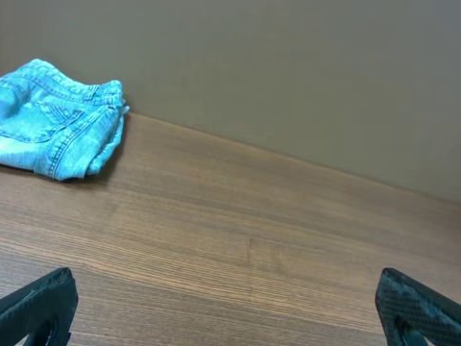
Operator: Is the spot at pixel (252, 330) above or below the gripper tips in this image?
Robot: below
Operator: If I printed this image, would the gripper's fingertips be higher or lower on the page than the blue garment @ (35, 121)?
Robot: lower
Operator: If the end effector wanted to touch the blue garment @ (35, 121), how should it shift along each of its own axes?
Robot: left: 26.3 centimetres, then down: 4.9 centimetres, then forward: 33.6 centimetres
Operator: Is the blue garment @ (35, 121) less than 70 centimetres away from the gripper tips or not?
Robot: yes
